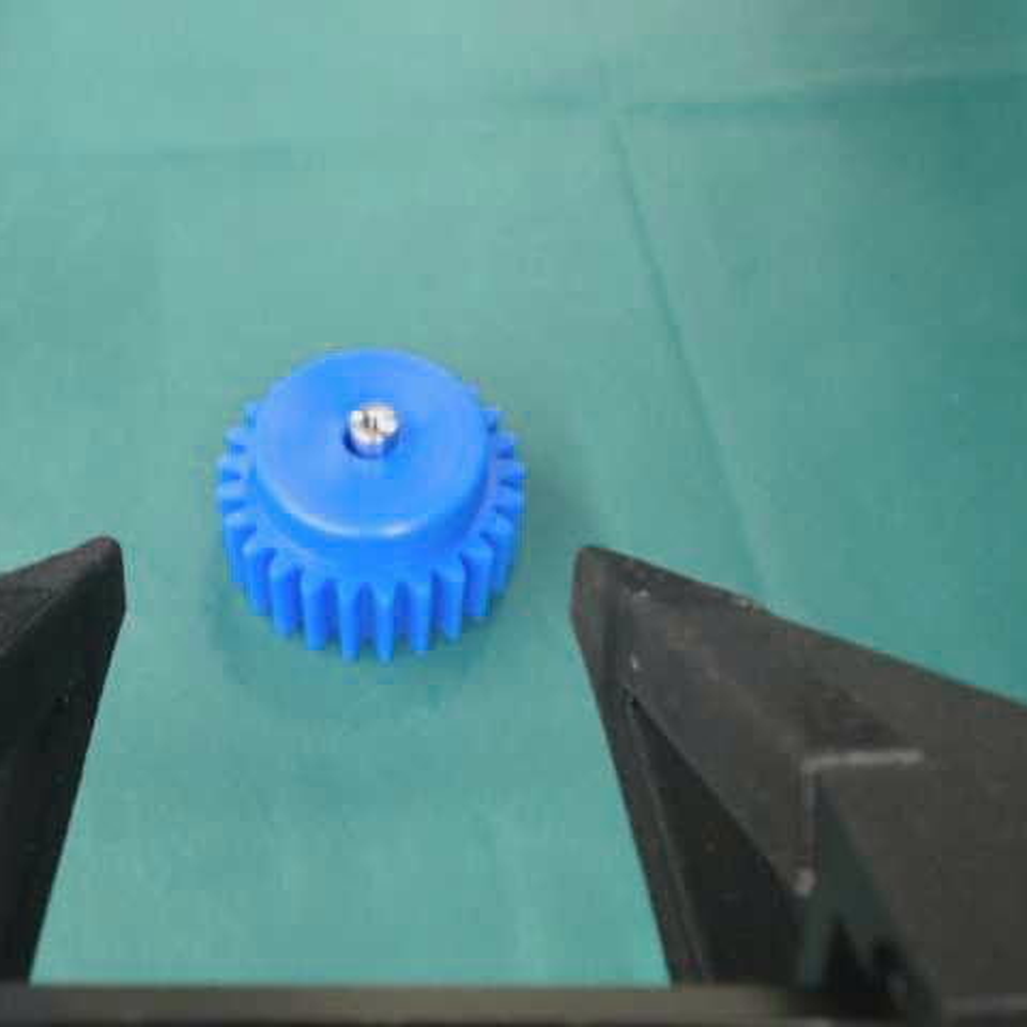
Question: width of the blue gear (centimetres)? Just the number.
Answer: 7.7

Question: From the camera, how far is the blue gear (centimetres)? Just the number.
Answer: 33.1

